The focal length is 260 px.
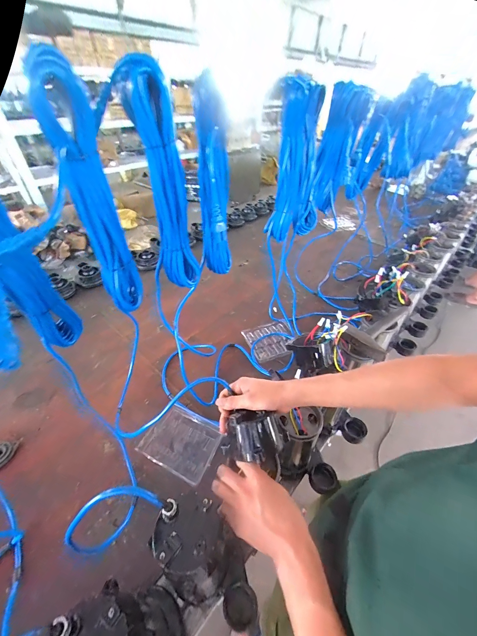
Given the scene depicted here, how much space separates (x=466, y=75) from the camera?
4.919 ft

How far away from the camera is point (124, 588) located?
46.0 centimetres

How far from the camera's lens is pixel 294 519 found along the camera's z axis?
1.129 feet

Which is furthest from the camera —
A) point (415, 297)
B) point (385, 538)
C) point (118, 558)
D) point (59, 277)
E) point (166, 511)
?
point (59, 277)

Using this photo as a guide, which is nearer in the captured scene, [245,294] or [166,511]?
[166,511]

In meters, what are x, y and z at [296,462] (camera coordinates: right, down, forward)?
(0.130, 0.323, 0.577)

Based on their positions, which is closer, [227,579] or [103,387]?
[227,579]

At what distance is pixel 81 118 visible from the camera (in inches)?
11.94

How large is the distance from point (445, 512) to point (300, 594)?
0.18 m

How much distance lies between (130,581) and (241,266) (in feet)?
3.69

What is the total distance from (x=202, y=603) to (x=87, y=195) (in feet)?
2.16

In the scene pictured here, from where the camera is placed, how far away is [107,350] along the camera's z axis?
83.8 cm

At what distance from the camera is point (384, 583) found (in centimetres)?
26.2

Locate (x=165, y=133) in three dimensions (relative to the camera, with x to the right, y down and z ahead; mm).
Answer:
(-104, -264, 370)

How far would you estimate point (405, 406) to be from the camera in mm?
390

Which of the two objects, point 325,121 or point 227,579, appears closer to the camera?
point 227,579

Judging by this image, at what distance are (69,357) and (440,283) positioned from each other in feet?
5.34

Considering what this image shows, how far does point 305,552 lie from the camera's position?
0.32 meters

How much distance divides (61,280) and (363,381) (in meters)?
1.17

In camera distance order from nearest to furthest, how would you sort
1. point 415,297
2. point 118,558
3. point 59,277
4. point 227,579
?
point 227,579 → point 118,558 → point 415,297 → point 59,277

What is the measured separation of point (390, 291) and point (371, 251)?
801mm

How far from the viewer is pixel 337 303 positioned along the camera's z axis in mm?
1069

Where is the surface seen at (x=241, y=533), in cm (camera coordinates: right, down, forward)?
(0.4, 29.8, 35.7)
